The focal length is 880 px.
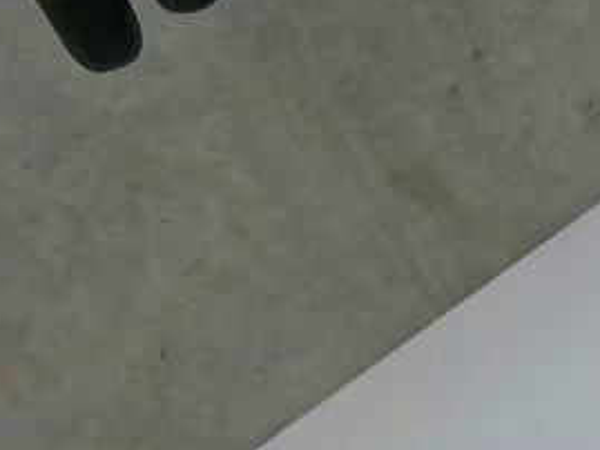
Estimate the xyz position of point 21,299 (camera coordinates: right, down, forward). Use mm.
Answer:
(-187, 52, 635)

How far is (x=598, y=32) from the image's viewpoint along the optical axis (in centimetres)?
76.3

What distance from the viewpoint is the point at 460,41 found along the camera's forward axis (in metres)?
0.725

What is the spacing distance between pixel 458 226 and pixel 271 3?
0.231 metres

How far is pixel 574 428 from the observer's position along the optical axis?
1.383 feet

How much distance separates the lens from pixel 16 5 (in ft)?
2.087

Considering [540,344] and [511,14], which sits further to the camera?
[511,14]

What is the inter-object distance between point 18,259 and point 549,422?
0.380 m

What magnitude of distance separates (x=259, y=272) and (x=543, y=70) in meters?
0.303

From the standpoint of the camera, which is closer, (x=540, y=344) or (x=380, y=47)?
(x=540, y=344)

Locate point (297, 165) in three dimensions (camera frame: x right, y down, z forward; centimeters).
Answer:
(0.1, -4.5, 68.8)

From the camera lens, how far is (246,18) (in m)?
0.678

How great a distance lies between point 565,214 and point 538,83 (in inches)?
4.63

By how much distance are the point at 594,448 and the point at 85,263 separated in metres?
0.388

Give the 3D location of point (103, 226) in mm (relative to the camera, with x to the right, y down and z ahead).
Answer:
(-135, 2, 649)

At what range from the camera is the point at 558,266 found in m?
0.661

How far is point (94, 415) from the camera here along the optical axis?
64.7 cm

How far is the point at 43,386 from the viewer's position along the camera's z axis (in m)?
0.638

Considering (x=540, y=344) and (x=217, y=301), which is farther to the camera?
(x=217, y=301)

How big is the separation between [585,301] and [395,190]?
0.200 metres

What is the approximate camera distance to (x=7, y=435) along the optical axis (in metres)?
0.632
